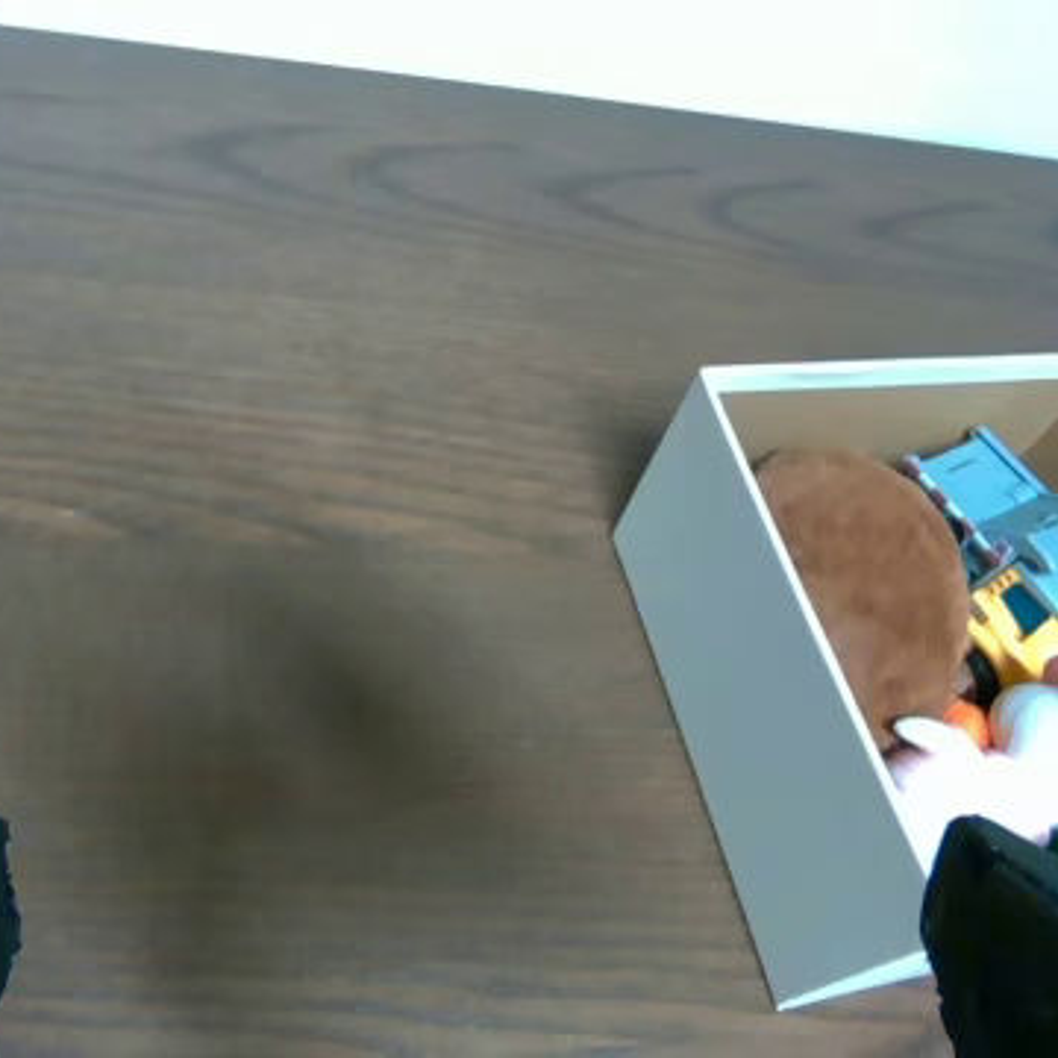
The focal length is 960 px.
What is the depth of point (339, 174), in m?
0.510
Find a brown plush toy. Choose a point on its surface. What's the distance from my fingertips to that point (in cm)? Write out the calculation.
Where the fingertips would meet: pixel (445, 868), depth ≈ 9.5 cm
Brown plush toy: pixel (865, 530), depth ≈ 31.9 cm
Forward = object depth - fingertip depth = 31.9 - 9.5 = 22.4 cm
Right of the fingertips ≈ 13.8 cm
Down from the fingertips ≈ -3.4 cm
Total distance = √(forward² + right² + down²) = √(22.4² + 13.8² + (-3.4)²) = 26.5 cm
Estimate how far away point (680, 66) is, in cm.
58.3
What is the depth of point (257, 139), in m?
0.516
